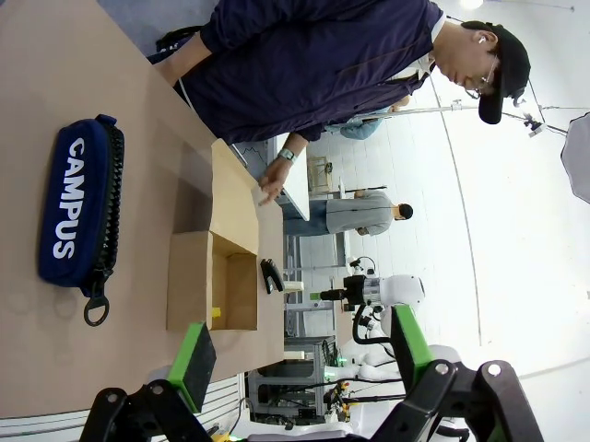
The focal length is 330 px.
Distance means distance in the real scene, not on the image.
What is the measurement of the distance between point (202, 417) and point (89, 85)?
86.2 cm

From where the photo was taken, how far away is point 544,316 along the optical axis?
10.580ft

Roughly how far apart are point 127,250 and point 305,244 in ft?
13.058

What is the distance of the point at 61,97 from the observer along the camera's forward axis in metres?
0.351

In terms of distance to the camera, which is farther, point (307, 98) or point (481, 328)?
point (481, 328)

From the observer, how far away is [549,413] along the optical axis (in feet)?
9.125

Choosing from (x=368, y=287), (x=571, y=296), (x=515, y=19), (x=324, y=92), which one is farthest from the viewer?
(x=515, y=19)

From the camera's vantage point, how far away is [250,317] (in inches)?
30.25

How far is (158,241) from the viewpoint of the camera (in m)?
0.567

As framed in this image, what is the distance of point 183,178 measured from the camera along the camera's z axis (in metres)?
0.665

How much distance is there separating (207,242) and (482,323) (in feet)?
13.169

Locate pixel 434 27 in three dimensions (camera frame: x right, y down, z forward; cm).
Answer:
(32.3, -46.3, 63.2)

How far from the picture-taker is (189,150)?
69.5 cm

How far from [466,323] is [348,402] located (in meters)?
1.914

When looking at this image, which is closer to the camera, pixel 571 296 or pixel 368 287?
pixel 368 287

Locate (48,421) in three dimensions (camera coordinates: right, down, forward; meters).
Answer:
(-0.319, 0.252, 0.289)

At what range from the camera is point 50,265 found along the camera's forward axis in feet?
1.015

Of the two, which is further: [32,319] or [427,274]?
[427,274]

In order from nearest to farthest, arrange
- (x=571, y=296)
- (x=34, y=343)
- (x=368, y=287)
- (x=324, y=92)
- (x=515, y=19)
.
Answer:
(x=34, y=343) → (x=324, y=92) → (x=368, y=287) → (x=571, y=296) → (x=515, y=19)

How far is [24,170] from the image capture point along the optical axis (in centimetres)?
29.8

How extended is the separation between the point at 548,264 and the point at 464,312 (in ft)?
4.266

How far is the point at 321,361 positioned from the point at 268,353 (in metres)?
1.641

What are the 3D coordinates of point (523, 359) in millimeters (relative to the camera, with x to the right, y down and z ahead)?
(2780, 1630, 3182)
